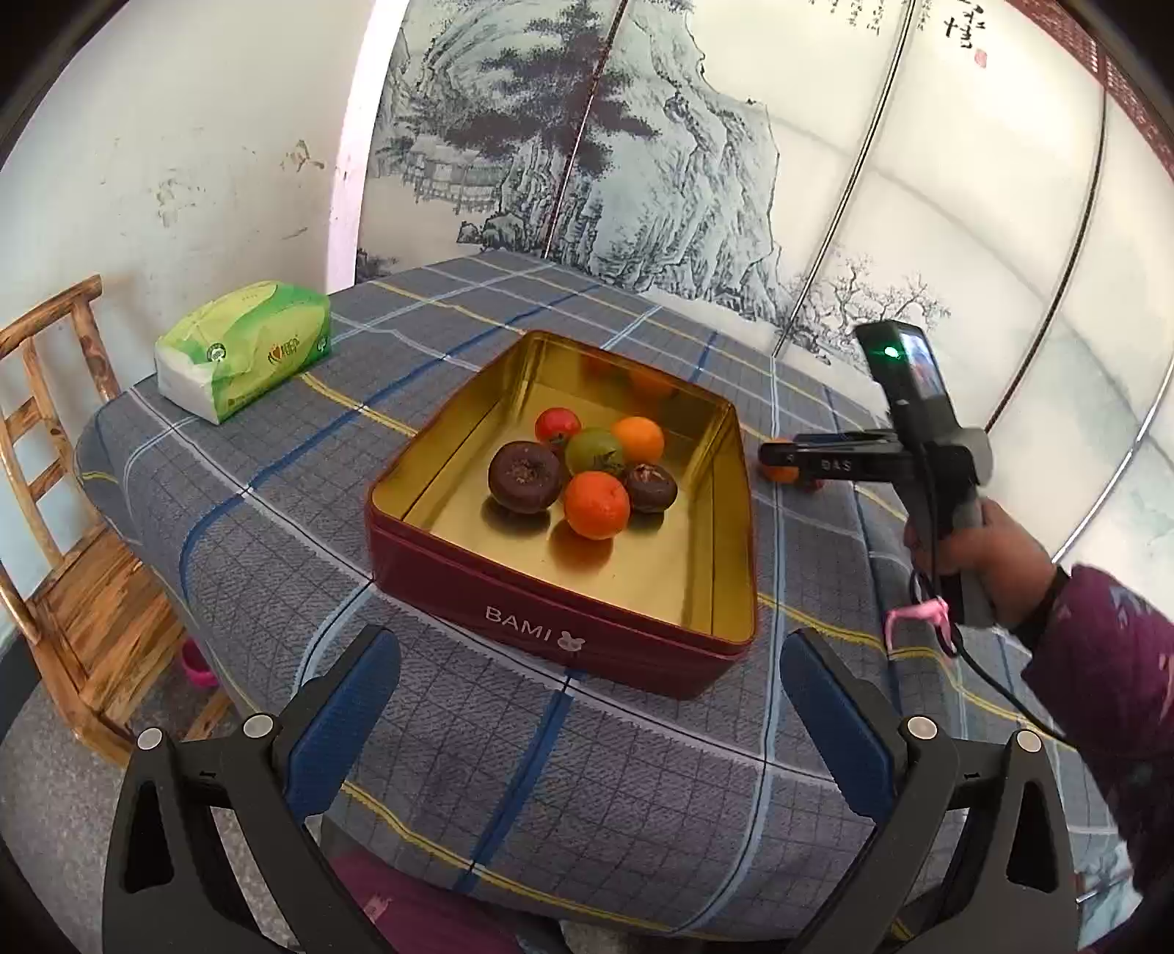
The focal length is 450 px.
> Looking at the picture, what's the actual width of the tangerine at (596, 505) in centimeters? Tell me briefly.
Close to 3.6 cm.
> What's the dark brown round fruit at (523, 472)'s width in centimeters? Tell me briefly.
That'd be about 4.1 cm.
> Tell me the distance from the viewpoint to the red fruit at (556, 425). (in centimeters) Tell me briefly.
Its depth is about 29.4 cm.
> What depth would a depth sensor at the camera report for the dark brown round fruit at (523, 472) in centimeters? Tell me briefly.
I'd estimate 24.7 cm.
